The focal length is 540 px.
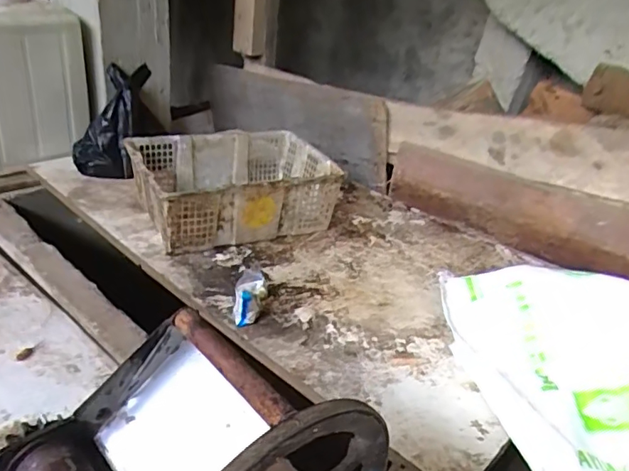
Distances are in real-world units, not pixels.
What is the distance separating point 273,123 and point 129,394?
1533 mm

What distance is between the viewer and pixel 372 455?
18.95 inches

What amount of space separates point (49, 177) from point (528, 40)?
6.691ft

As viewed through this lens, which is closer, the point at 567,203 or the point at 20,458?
the point at 20,458

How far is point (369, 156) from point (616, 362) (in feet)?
3.37

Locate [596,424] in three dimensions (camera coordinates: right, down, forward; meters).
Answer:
(0.426, 0.286, 0.808)

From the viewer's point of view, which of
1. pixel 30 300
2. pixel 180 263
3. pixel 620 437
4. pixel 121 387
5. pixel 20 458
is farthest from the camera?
pixel 180 263

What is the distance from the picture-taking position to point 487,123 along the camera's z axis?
1.45m

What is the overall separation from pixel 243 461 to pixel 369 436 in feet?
0.47

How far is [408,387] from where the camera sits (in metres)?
0.92

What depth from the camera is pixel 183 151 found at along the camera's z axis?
141.1cm

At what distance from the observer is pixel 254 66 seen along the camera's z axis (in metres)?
2.01

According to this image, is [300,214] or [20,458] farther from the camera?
[300,214]

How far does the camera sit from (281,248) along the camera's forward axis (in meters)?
1.30

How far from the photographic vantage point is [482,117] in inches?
57.58

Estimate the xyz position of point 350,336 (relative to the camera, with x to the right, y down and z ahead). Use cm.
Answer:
(6.8, 19.4, 102.7)

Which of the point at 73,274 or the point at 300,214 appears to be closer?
the point at 73,274

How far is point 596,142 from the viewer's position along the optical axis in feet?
4.22

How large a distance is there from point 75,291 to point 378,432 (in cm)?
83.9

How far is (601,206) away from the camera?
1313 millimetres

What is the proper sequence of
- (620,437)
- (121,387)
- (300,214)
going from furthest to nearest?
(300,214)
(620,437)
(121,387)

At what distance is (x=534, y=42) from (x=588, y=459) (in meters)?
2.07

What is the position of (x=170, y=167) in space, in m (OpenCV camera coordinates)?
(-0.387, -0.183, 1.437)
